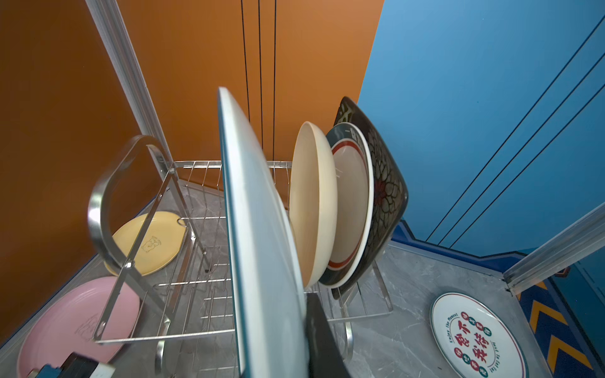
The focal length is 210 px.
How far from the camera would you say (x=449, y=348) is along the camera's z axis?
1.608 ft

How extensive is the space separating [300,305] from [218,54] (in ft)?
1.89

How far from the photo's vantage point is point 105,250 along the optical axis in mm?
217

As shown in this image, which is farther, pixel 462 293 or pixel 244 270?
pixel 462 293

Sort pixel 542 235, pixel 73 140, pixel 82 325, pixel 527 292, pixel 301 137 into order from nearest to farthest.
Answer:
pixel 301 137
pixel 82 325
pixel 73 140
pixel 542 235
pixel 527 292

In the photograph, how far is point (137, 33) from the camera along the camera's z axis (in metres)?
0.53

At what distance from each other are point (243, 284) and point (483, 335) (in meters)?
0.73

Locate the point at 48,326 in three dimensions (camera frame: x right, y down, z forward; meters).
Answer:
(-0.537, 0.294, 0.462)

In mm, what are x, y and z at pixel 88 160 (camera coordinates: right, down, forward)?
(-540, -56, 555)

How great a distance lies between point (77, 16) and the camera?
18.41 inches

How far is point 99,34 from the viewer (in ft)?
1.69

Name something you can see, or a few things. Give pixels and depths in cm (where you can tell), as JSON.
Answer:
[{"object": "yellow plate", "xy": [150, 242], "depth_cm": 61.5}, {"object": "beige plate", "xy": [314, 202]}, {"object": "black plate", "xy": [389, 196], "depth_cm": 19.8}, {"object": "red-ringed plate", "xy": [351, 209]}, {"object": "white plate", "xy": [255, 213]}, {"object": "rack", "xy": [95, 216], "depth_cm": 20.7}]

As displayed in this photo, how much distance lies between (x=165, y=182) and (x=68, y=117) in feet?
1.26

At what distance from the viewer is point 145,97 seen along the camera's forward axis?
0.64 metres

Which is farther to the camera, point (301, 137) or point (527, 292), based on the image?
point (527, 292)

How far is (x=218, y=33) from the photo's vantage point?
481 mm

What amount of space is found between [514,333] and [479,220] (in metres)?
0.27

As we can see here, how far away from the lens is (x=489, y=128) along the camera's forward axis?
44.7 centimetres
